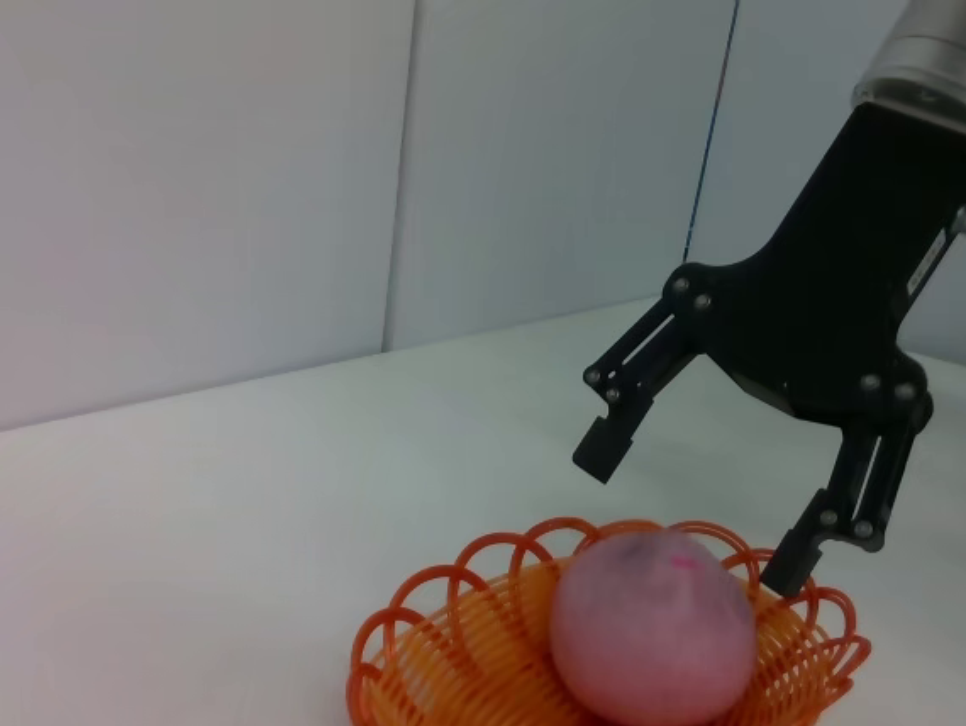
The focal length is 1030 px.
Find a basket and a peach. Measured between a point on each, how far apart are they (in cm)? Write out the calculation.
Basket: pixel (433, 714), depth ≈ 29.5 cm
Peach: pixel (653, 630), depth ≈ 30.1 cm
Gap across the image ≈ 6.7 cm
Depth gap = 30.1 - 29.5 = 0.6 cm
Distance = sqrt(gap across the image^2 + depth gap^2) = sqrt(6.7^2 + 0.6^2) = 6.7 cm
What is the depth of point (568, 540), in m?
0.44
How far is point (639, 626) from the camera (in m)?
0.30
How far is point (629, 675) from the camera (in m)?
0.30
